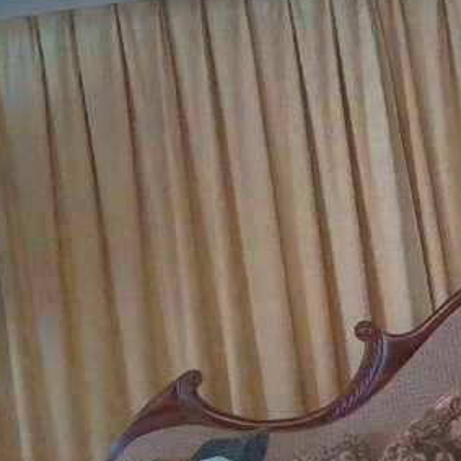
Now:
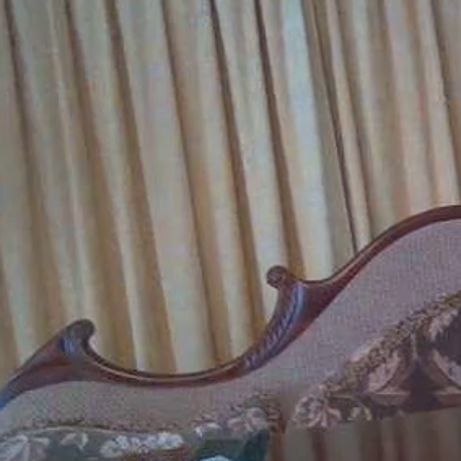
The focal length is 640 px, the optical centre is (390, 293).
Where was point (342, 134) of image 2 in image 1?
[420, 196]
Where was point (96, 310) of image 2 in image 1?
[199, 360]
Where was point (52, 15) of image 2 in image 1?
[165, 101]
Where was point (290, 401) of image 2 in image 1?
[379, 446]
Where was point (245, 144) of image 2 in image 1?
[331, 208]
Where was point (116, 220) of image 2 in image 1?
[217, 279]
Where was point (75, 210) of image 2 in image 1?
[182, 271]
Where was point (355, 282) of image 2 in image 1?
[436, 335]
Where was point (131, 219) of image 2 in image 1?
[230, 277]
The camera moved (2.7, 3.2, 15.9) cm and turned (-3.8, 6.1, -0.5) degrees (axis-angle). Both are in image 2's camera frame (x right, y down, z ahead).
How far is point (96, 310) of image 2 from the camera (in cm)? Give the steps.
Match in image 1: (199, 360)
Lens distortion: small
Corrected for the turn = (199, 360) rotated by (3.8, -6.1, 0.5) degrees = (123, 317)
Shift in x = 123 - 96 = 27 px
Pixels from centre = 123 - 390 = -267 px
Depth = (focal length · move right - pixels from centre · move ahead) / shift = (640 · 2.7 - (-267) · 15.9) / 27 = (1728 - (-4245.3)) / 27 = 5973.3 / 27 = 221.2 cm
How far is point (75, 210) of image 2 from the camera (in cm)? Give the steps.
Match in image 1: (182, 271)
Lens distortion: small
Corrected for the turn = (182, 271) rotated by (3.8, -6.1, 0.5) degrees = (103, 224)
Shift in x = 103 - 75 = 28 px
Pixels from centre = 103 - 390 = -287 px
Depth = (focal length · move right - pixels from centre · move ahead) / shift = (640 · 2.7 - (-287) · 15.9) / 28 = (1728 - (-4563.3)) / 28 = 6291.3 / 28 = 224.7 cm
